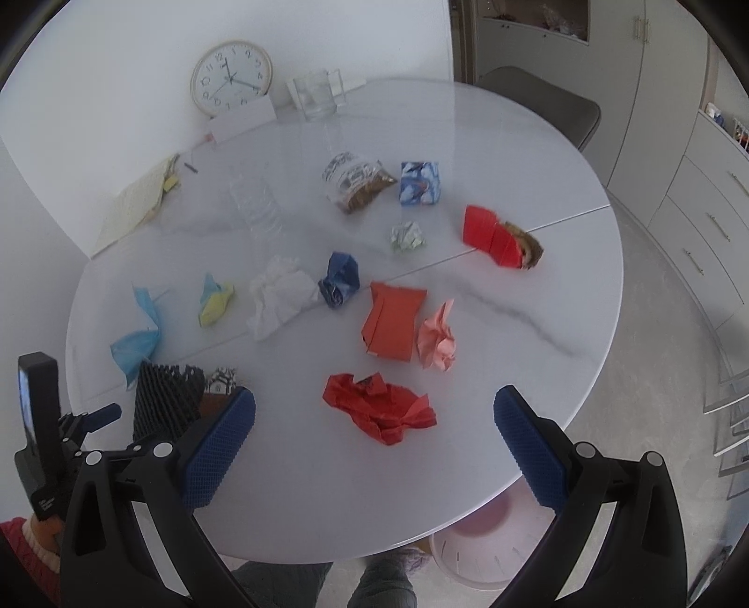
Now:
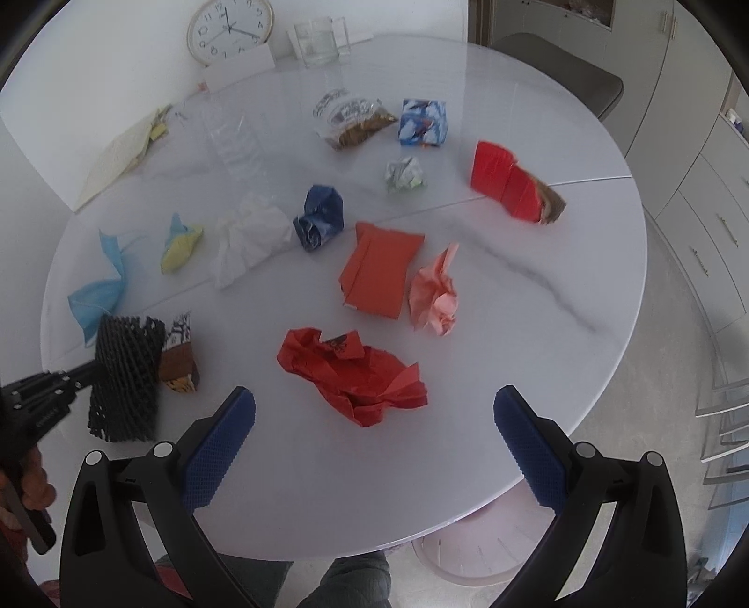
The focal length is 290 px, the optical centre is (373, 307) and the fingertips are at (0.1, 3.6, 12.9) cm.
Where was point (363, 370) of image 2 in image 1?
[387, 402]
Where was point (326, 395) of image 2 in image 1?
[359, 423]
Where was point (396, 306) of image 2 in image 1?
[408, 351]
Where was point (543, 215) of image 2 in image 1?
[524, 262]
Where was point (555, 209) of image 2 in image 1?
[535, 255]
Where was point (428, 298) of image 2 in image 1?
[432, 342]
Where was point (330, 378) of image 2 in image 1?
[365, 409]
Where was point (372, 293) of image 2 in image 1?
[389, 341]
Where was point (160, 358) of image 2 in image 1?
[201, 399]
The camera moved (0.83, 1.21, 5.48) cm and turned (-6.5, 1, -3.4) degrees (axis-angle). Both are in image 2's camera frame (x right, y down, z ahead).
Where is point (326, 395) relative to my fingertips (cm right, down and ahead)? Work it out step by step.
In image 1: (359, 423)
Lens distortion: small
Without the rotation = (359, 423) rotated by (6.5, -1, 3.4) degrees = (349, 385)
Shift in x = 349 - 326 = 23 px
Pixels from centre = 349 - 373 = -24 px
Depth = (focal length * move right - pixels from centre * move ahead) / shift = (290 * 0.83 - (-24) * 5.48) / 23 = (240.7 - (-131.52)) / 23 = 372.22 / 23 = 16.2 cm
Right of the camera ~ -2.7 cm
Down from the camera ~ 5.1 cm
Offset = (right, down, depth) - fingertips = (-2.7, 5.1, 16.2) - (0.1, 3.6, 12.9) = (-2.8, 1.5, 3.3) cm
Is that point where the fingertips would close? no
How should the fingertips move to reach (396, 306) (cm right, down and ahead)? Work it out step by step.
In image 1: (408, 351)
Lens distortion: small
Without the rotation = (408, 351) rotated by (6.5, -1, 3.4) degrees = (401, 320)
Shift in y = 320 - 306 = 14 px
Pixels from centre = 320 - 307 = 13 px
Depth = (focal length * move down - pixels from centre * move ahead) / shift = (290 * 1.21 - 13 * 5.48) / 14 = (350.9 - 71.24) / 14 = 279.66 / 14 = 20.0 cm
Right of the camera = (x - centre x) * depth / focal length = (396 - 373) * 20.0 / 290 = 1.6 cm
Down from the camera = (y - centre y) * depth / focal length = (306 - 307) * 20.0 / 290 = -0.1 cm
Offset = (right, down, depth) - fingertips = (1.6, -0.1, 20.0) - (0.1, 3.6, 12.9) = (1.5, -3.7, 7.1) cm
Is that point where the fingertips would close? no
